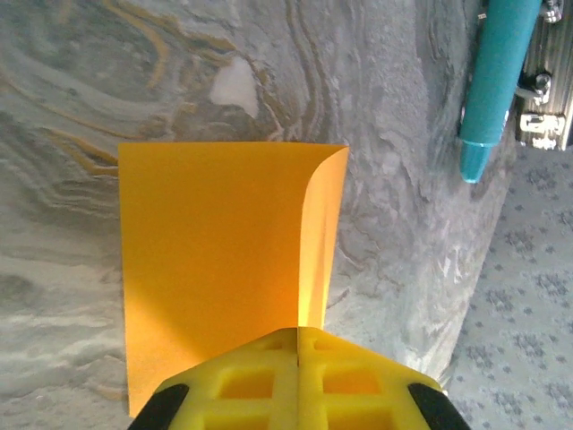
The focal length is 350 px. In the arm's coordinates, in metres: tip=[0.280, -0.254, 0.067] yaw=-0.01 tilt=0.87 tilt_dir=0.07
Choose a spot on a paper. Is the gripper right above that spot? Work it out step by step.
Paper: at (215, 242)
Where the gripper would land: (228, 306)
Error right in the image: about 0.001 m
Error up in the image: about 0.021 m
Image right, in the arm's axes = (cos(yaw), sin(yaw)) = (cos(-0.01), sin(-0.01)) = (1.000, -0.010)
Image up, in the arm's axes = (-sin(yaw), cos(yaw)) = (0.010, 1.000)
Move = error right * image right + error up * image up = 0.001 * (1.000, -0.010) + 0.021 * (0.010, 1.000) = (0.001, 0.021) m
New position = tip + move = (0.280, -0.254) + (0.001, 0.021) = (0.281, -0.233) m
Distance to move = sqrt(0.001^2 + 0.021^2) = 0.021 m
Lined up (within 0.02 m)? 0.021 >= 0.02, so no
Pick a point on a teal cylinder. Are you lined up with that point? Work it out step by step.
Teal cylinder: at (501, 72)
Where the gripper would land: (228, 306)
Error right in the image: about 0.267 m
Error up in the image: about 0.068 m
Image right, in the arm's axes = (cos(yaw), sin(yaw)) = (cos(-0.01), sin(-0.01)) = (1.000, -0.010)
Image up, in the arm's axes = (-sin(yaw), cos(yaw)) = (0.010, 1.000)
Move = error right * image right + error up * image up = 0.267 * (1.000, -0.010) + 0.068 * (0.010, 1.000) = (0.268, 0.065) m
New position = tip + move = (0.280, -0.254) + (0.268, 0.065) = (0.548, -0.189) m
Distance to move = sqrt(0.268^2 + 0.065^2) = 0.276 m
Lined up (within 0.02 m)? 0.276 >= 0.02, so no
